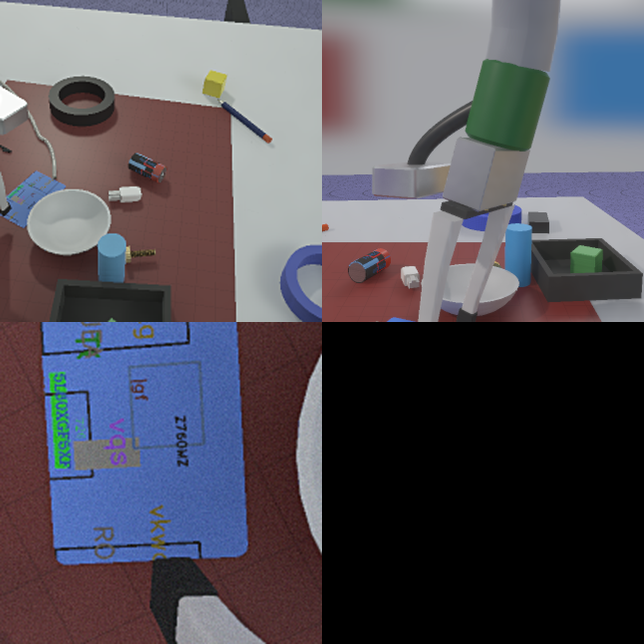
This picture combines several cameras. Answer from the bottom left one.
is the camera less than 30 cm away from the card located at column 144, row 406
yes
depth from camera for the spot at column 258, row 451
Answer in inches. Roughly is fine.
It's about 6 in away.
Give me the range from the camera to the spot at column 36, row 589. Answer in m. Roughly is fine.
It's roughly 0.13 m from the lens.
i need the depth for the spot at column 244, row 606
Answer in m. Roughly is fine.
0.15 m or so.
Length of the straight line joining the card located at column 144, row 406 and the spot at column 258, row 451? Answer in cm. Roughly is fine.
3 cm or so.
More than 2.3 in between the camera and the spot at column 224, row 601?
yes
